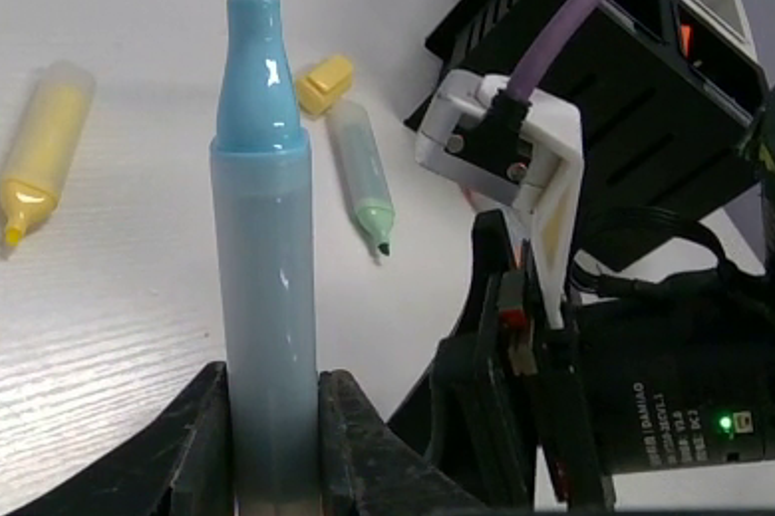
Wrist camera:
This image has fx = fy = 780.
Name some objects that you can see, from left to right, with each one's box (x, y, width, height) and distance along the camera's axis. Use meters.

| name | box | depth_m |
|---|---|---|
| yellow marker | [296, 56, 58, 61] | 0.437 |
| green marker | [328, 99, 67, 157] | 0.412 |

